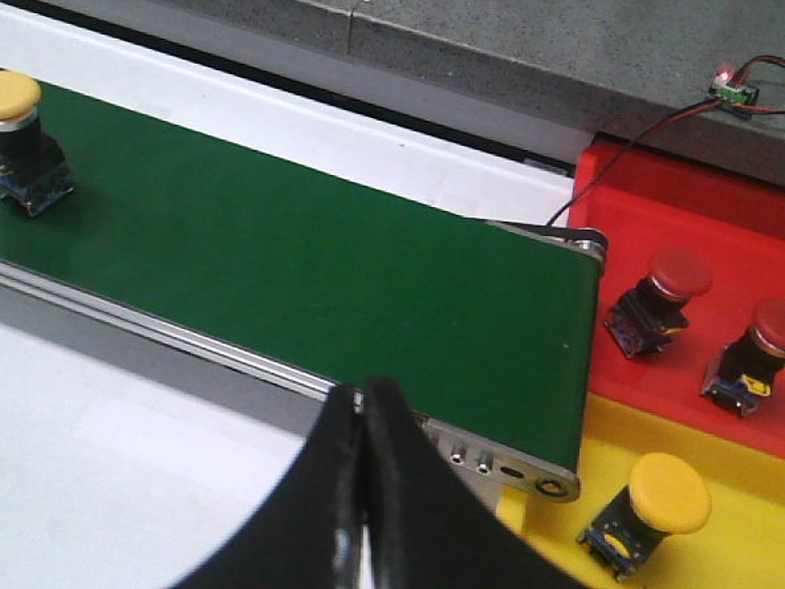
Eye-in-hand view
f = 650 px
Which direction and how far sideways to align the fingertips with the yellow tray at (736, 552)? Right 20.7 centimetres
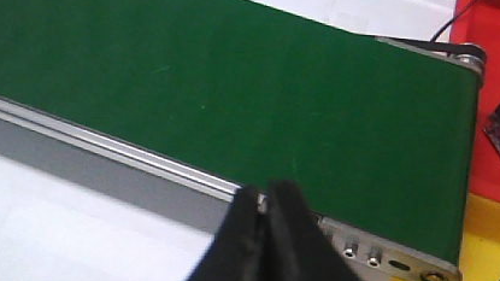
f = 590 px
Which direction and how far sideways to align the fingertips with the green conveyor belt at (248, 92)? Left 1.2 centimetres
